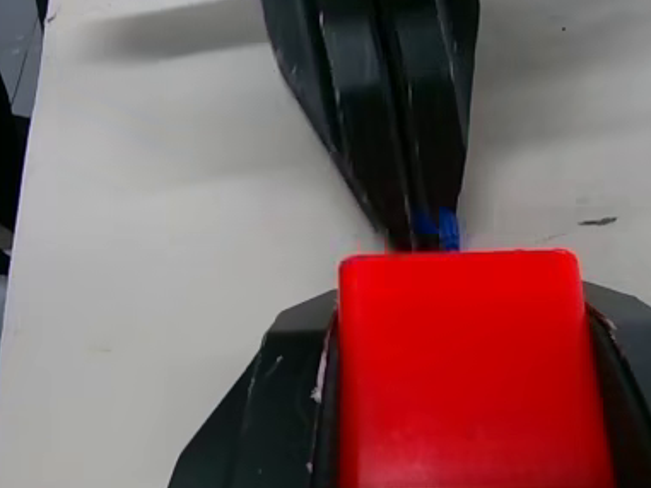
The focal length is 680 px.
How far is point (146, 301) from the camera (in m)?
0.111
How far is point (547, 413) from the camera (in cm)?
7.0
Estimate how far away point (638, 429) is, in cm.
6.3
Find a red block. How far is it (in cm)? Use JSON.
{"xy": [460, 389], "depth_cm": 7.3}
